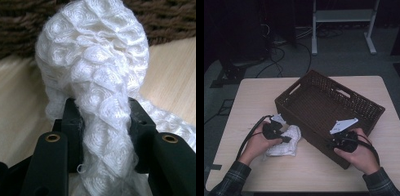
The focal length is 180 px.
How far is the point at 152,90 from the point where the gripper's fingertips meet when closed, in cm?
5.6

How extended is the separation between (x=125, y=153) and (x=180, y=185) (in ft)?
0.071

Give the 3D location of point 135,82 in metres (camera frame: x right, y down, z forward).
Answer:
(0.019, -0.008, 0.095)

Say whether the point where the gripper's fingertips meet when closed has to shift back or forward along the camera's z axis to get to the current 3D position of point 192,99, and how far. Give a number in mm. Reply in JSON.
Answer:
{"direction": "forward", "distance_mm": 39}

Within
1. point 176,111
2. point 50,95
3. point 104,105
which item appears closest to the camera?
point 104,105

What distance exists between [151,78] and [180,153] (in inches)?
3.75

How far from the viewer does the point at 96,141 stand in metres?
0.070

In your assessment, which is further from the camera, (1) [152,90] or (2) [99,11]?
(1) [152,90]

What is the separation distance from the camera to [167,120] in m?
0.100

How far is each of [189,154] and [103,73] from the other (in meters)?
0.044

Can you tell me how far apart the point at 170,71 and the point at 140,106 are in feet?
0.271

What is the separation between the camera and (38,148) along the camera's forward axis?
0.063 meters

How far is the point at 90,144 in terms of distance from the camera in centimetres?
7.0

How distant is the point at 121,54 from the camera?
0.277 ft

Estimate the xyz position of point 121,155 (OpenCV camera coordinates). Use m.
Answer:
(0.009, 0.022, 0.068)

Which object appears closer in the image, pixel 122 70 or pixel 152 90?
pixel 122 70

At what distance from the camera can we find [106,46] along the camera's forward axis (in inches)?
3.22

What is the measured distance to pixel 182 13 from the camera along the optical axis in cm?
13.1

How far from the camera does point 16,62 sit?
0.424 ft

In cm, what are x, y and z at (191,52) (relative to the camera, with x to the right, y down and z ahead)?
(8.5, -4.1, 16.7)

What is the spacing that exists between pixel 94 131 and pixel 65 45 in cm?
4.0

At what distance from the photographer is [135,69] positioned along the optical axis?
9.2cm

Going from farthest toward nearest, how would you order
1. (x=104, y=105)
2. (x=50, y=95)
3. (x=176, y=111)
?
(x=176, y=111) → (x=50, y=95) → (x=104, y=105)

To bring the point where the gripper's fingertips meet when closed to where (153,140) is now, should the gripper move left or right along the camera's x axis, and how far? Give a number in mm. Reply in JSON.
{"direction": "right", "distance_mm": 22}

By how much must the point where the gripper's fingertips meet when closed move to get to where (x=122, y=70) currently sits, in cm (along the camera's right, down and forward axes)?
(1.0, -2.0, -3.1)

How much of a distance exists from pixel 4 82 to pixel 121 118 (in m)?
0.094
